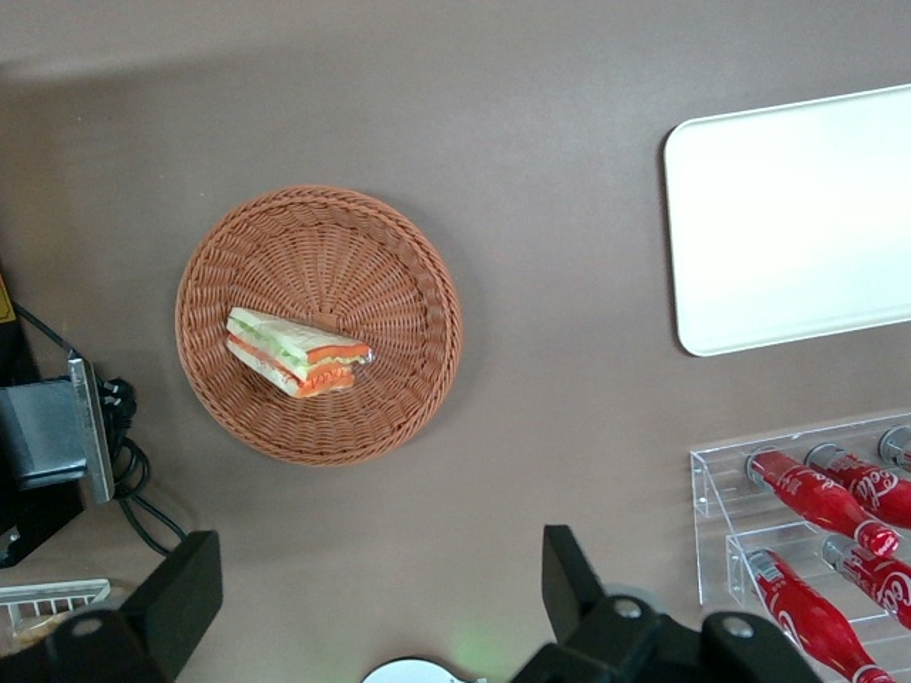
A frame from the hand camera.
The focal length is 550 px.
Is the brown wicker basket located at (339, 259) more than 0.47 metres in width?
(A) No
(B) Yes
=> A
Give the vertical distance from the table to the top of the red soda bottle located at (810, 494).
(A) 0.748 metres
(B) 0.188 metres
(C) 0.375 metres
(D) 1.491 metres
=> B
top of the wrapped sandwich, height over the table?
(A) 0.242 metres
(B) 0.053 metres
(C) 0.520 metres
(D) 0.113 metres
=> D
